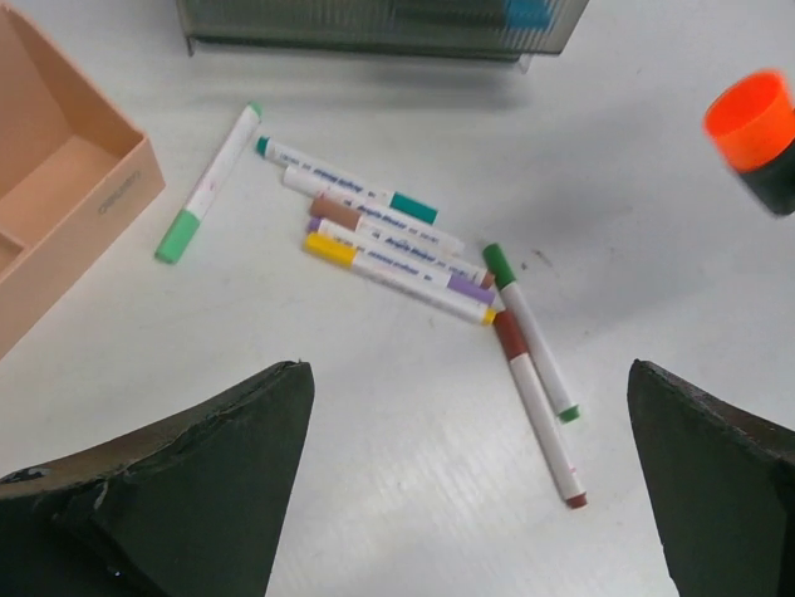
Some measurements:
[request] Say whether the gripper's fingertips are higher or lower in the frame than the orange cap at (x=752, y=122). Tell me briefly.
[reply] In the frame, the gripper's fingertips appear lower than the orange cap at (x=752, y=122).
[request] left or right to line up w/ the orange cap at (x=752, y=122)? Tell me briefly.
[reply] Going by the photo, right.
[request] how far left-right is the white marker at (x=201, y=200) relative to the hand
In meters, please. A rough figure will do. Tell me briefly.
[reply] About 0.16 meters left, I think.
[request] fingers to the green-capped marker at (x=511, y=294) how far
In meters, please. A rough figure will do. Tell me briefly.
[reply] Close to 0.20 meters.
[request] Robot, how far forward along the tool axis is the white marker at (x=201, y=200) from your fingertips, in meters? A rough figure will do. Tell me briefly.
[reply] Looks like 0.17 meters.
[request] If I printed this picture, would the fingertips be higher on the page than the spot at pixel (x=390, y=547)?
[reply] Yes.
